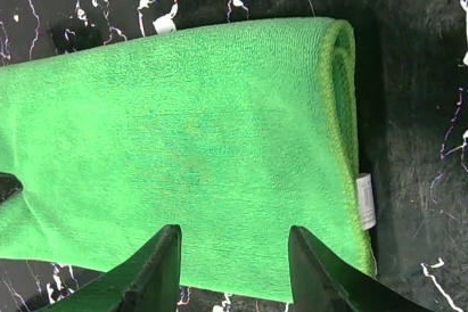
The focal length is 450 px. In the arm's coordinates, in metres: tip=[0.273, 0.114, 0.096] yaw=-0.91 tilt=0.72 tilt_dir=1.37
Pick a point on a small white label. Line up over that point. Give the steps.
Small white label: at (364, 190)
Spot straight below the gripper: (309, 176)
Gap right in the image: about 0.024 m
Gap up in the image: about -0.007 m
Image right, in the arm's axes = (cos(yaw), sin(yaw)) = (cos(-0.91), sin(-0.91)) = (0.614, -0.790)
Image up, in the arm's axes = (-sin(yaw), cos(yaw)) = (0.790, 0.614)
Move = gap right * image right + gap up * image up = 0.024 * (0.614, -0.790) + (-0.007) * (0.790, 0.614) = (0.009, -0.023) m
New position = tip + move = (0.273, 0.114) + (0.009, -0.023) = (0.282, 0.091) m
Distance to move = sqrt(0.009^2 + (-0.023)^2) = 0.025 m
Already lined up (within 0.02 m)? 0.025 >= 0.02, so no
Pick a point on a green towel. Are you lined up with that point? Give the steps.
Green towel: at (215, 132)
Spot straight below the gripper: (309, 176)
Gap right in the image: about -0.049 m
Gap up in the image: about 0.015 m
Image right, in the arm's axes = (cos(yaw), sin(yaw)) = (cos(-0.91), sin(-0.91)) = (0.614, -0.790)
Image up, in the arm's axes = (-sin(yaw), cos(yaw)) = (0.790, 0.614)
Move = gap right * image right + gap up * image up = -0.049 * (0.614, -0.790) + 0.015 * (0.790, 0.614) = (-0.018, 0.048) m
New position = tip + move = (0.273, 0.114) + (-0.018, 0.048) = (0.255, 0.162) m
Distance to move = sqrt((-0.018)^2 + 0.048^2) = 0.051 m
Lined up (within 0.02 m)? 0.051 >= 0.02, so no
